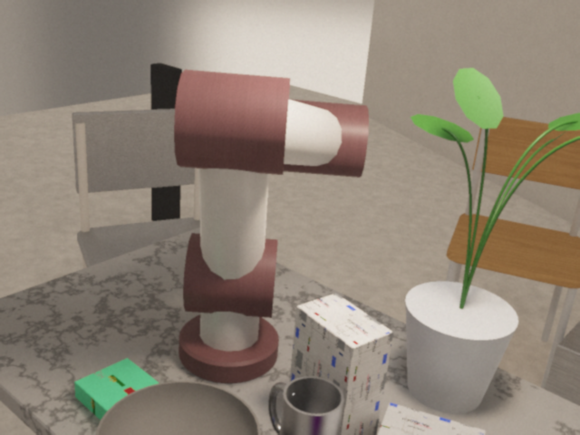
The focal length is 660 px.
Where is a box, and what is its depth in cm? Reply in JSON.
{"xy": [343, 357], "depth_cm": 75.1}
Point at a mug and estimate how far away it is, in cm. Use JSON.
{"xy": [308, 401], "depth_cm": 77.3}
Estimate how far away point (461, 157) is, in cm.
460.6
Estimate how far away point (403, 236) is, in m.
3.449
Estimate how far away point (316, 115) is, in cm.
89.0
